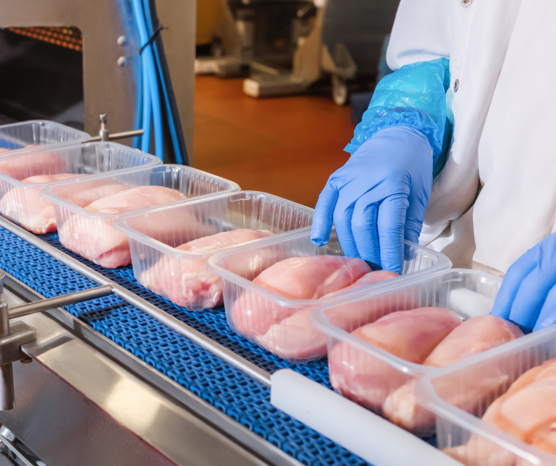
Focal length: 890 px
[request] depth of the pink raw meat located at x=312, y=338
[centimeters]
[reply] Around 77.3 cm.
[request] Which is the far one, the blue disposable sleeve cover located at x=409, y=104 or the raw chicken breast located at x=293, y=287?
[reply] The blue disposable sleeve cover.
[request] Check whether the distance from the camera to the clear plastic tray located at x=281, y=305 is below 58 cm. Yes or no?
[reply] No.
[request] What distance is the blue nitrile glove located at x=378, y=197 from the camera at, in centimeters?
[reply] Around 90.2 cm.
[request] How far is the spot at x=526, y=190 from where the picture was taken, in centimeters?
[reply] Around 94.6 cm.
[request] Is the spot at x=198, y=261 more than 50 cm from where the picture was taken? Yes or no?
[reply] Yes.
